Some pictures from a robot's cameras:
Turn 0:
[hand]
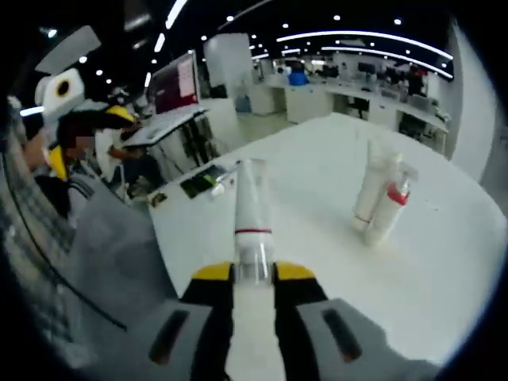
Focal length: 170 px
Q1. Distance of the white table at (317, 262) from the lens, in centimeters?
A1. ~25 cm

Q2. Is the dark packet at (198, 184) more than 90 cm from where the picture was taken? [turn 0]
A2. No

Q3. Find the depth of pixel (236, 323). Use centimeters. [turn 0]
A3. ~19 cm

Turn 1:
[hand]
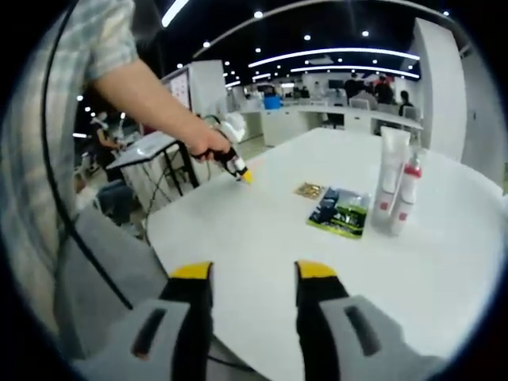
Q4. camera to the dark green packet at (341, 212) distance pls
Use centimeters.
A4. ~31 cm

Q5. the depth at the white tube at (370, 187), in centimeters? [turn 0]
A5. ~22 cm

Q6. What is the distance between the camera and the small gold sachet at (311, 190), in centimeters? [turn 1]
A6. ~41 cm

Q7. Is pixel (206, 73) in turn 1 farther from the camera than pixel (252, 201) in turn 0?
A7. Yes

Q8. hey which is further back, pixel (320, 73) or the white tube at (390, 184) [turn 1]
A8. Pixel (320, 73)

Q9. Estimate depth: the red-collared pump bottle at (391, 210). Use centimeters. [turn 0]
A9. ~19 cm

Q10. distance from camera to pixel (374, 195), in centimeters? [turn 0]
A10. ~22 cm

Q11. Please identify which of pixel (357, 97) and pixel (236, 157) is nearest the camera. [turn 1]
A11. Pixel (236, 157)

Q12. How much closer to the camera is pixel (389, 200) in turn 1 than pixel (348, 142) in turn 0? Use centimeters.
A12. 36 cm

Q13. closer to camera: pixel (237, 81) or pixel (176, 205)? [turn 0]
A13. Pixel (176, 205)

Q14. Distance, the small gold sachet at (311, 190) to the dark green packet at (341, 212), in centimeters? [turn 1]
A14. ~11 cm

